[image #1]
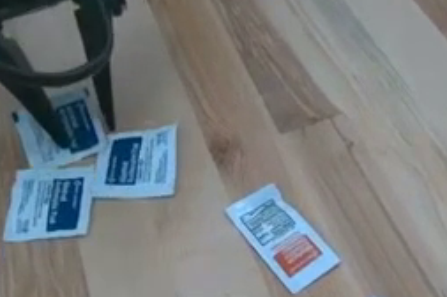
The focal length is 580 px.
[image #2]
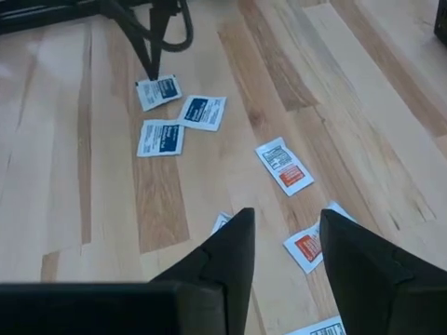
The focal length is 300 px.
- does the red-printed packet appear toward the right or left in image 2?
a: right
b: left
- a: right
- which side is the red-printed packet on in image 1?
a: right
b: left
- a: right
